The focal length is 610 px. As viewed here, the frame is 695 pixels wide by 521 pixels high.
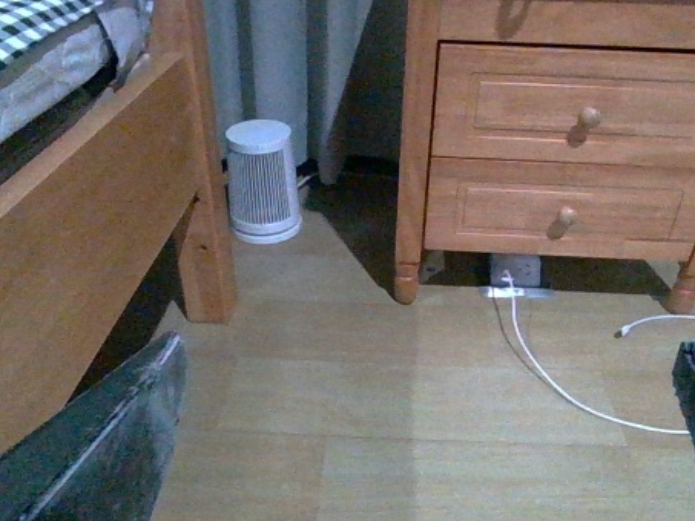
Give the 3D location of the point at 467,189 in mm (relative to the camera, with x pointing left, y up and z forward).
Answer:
(-160, 95, 808)

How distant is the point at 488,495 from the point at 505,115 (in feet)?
1.460

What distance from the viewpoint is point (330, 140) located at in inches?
43.16

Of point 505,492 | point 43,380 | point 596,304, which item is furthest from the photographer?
point 596,304

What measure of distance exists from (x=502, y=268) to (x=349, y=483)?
0.415 metres

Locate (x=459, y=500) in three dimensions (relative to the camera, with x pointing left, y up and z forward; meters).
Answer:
(-0.123, -0.262, 0.676)

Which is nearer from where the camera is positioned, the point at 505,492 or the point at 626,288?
the point at 505,492

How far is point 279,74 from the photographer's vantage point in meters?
1.009

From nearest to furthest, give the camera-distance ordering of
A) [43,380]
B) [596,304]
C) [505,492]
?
1. [43,380]
2. [505,492]
3. [596,304]

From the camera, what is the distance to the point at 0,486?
0.232ft

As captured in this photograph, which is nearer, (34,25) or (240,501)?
(34,25)

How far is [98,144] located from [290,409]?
0.424 metres

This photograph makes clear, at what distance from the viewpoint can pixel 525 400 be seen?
781 millimetres

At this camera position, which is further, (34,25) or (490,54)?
(490,54)

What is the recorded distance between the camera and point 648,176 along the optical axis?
756 mm

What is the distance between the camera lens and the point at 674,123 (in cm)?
71.6

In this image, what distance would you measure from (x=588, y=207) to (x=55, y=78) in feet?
2.079

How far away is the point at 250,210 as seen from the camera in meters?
1.009

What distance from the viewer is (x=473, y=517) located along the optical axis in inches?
25.94

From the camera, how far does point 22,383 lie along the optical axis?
15.88 inches

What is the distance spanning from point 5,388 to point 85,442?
360mm

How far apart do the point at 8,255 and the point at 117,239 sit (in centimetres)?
15.1

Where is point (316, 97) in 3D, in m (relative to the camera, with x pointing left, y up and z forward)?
(0.053, 0.286, 1.061)
